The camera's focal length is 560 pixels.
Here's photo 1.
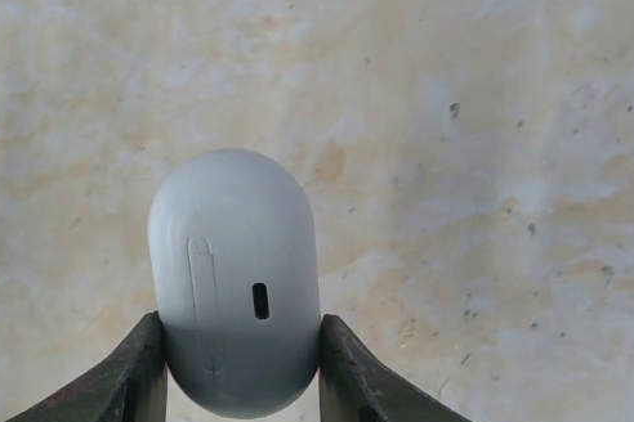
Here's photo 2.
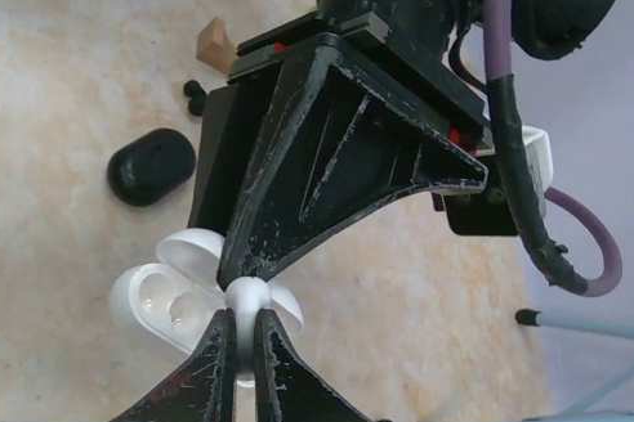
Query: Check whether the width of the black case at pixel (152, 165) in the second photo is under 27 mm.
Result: No
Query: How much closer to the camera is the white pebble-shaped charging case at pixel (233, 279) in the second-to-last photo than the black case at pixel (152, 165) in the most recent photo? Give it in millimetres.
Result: 221 mm
